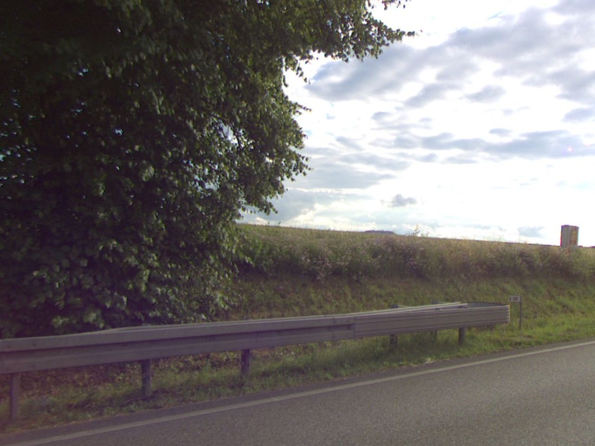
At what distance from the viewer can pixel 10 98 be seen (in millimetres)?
7139

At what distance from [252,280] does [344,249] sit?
3.27 meters

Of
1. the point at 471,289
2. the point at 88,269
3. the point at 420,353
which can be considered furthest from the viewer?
the point at 471,289

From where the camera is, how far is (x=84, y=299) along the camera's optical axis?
27.5 feet

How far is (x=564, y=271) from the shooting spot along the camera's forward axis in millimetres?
19833

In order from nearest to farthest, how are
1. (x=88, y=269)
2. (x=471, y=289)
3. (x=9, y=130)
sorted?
(x=9, y=130) < (x=88, y=269) < (x=471, y=289)

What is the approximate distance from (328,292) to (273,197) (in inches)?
117

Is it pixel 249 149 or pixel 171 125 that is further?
pixel 249 149

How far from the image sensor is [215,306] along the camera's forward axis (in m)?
10.9

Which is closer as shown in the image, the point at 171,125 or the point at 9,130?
the point at 9,130

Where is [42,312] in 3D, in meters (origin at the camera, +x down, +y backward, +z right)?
(1.24, -8.51, -3.60)

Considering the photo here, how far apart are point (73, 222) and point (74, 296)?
3.21 ft

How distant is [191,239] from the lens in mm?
9756

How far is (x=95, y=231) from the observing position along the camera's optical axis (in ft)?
26.9

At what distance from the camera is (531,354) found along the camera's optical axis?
8.92m

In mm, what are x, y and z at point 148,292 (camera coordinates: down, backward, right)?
(997, -8848, -2193)

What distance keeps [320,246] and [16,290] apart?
280 inches

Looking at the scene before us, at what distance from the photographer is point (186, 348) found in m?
6.51

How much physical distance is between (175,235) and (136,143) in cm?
193

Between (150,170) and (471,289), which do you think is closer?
(150,170)

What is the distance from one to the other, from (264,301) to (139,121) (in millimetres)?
4528

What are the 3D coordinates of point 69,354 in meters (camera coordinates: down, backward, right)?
(1.22, -5.74, -2.19)

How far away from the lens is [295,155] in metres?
10.9
